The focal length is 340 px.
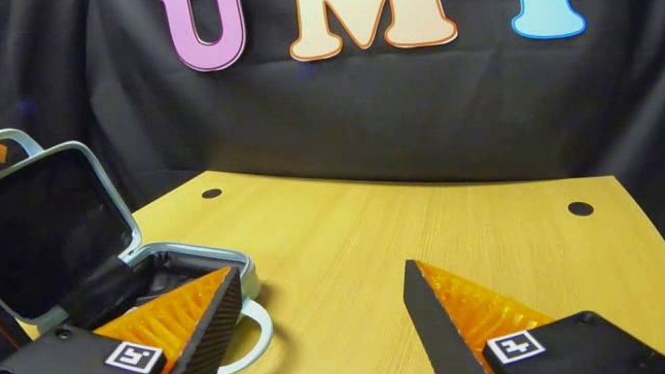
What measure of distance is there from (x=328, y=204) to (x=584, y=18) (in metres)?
0.743

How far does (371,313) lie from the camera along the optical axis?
0.421 m

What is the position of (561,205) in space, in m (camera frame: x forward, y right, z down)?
(0.559, 0.467, 0.067)

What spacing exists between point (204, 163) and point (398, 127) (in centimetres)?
56.2

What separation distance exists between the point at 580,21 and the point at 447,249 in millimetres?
607

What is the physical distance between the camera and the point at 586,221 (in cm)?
49.4

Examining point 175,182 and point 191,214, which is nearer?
point 191,214

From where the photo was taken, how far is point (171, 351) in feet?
0.279

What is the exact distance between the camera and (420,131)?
2.263ft

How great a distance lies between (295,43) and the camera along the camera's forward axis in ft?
2.161

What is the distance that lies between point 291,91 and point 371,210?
352mm

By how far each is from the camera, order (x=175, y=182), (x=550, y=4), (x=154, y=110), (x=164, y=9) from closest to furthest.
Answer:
(x=550, y=4), (x=164, y=9), (x=154, y=110), (x=175, y=182)

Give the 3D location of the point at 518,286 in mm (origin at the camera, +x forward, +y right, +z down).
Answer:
(410, 269, 179)

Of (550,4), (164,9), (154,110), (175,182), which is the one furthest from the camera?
(175,182)

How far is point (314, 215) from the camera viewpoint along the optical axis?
2.189ft

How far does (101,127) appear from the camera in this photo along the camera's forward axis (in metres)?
0.903

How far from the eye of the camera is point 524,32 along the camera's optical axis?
20.67 inches

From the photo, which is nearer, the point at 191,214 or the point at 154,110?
the point at 191,214

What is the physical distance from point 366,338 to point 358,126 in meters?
0.507

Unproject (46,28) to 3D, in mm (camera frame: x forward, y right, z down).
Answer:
(622, -915, -510)

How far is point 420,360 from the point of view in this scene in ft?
1.108

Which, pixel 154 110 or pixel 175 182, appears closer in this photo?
pixel 154 110

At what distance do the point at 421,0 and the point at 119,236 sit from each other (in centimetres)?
76.2
